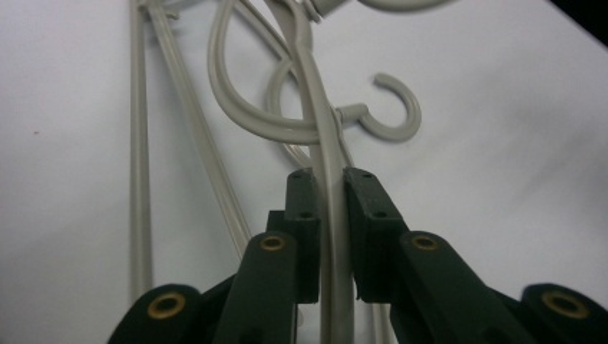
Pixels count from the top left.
Is the spot at pixel (518, 55) nearer the camera than the spot at pixel (187, 225) is? Reply YES or NO.
Answer:
NO
what's the real distance the spot at pixel (39, 242) to the spot at pixel (584, 164)
Answer:
432 mm
What is the distance between the camera and the spot at pixel (243, 231)?
Answer:
192 mm
